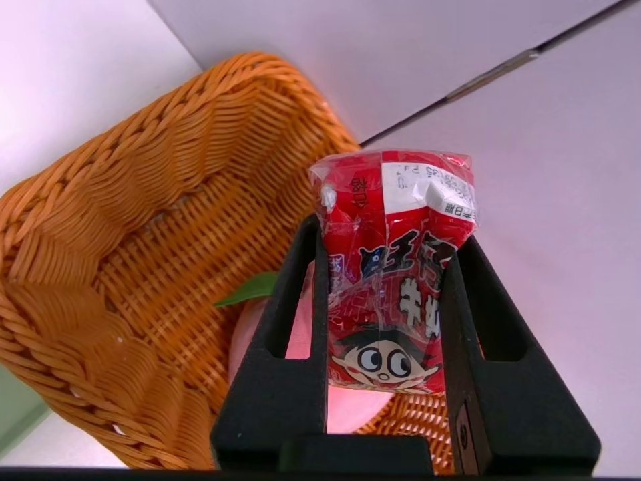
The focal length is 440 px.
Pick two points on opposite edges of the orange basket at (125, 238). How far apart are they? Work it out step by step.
Physical size ≈ 17.3 cm
Opposite edges: (57, 413), (216, 65)
Size in pixels = √((216 - 57)² + (413 - 65)²) = 383 px
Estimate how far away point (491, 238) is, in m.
0.254
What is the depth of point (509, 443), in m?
0.062
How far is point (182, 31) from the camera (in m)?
0.293
